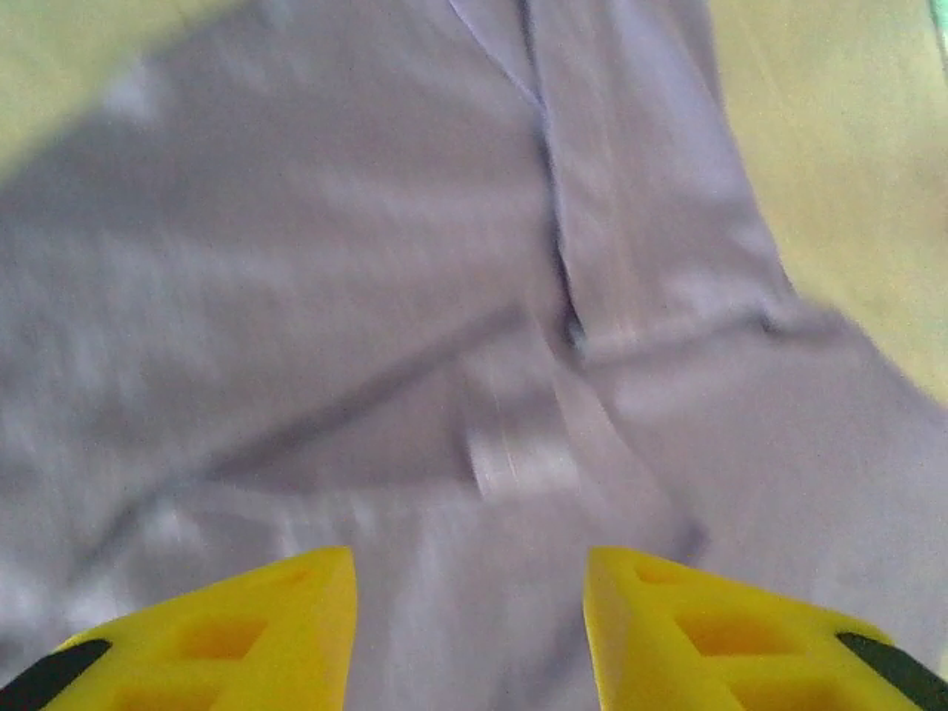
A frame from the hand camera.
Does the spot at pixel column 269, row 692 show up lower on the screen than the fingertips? yes
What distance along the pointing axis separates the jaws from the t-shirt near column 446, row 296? 0.085 metres
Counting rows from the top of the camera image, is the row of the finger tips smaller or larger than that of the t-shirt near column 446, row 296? larger
